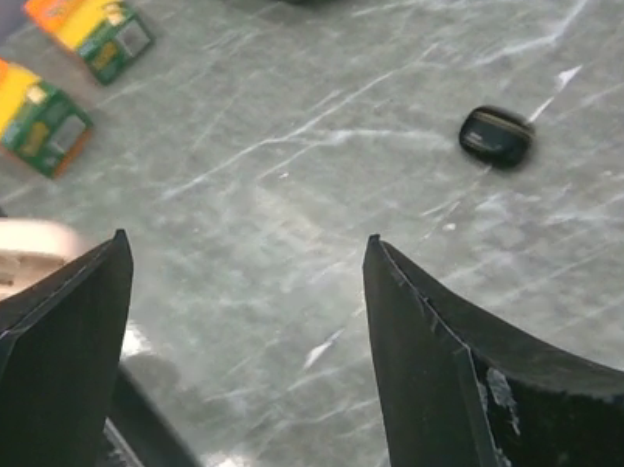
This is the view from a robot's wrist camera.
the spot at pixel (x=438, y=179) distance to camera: 49.2 cm
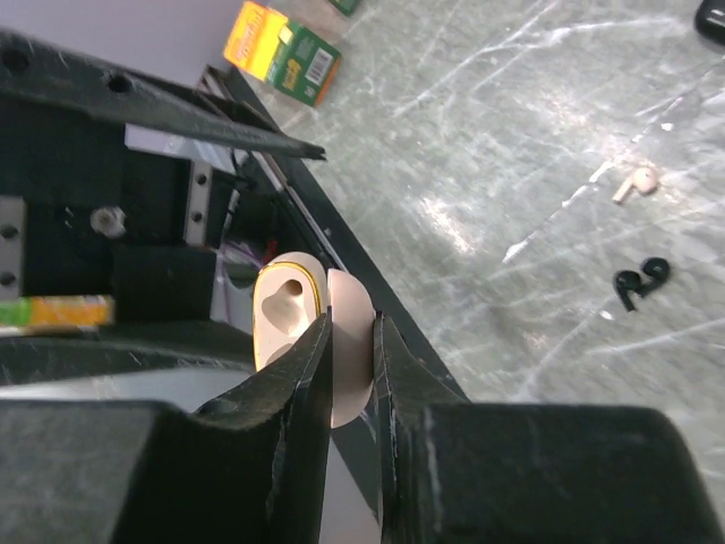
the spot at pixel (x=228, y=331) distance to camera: 21.7 cm
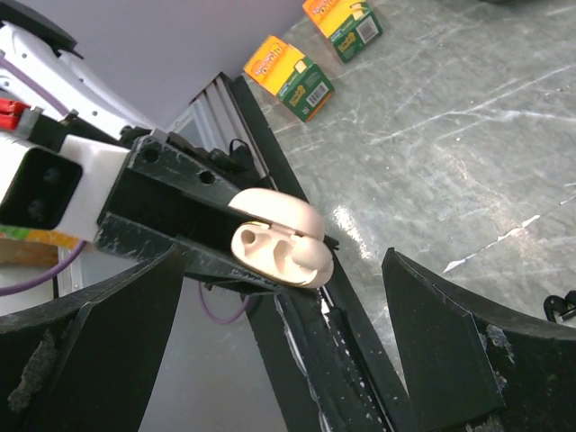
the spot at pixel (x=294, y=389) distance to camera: 44.1 cm
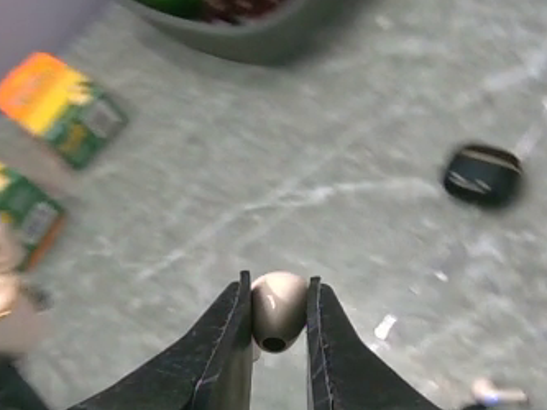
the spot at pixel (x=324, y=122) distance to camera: 55.1 cm
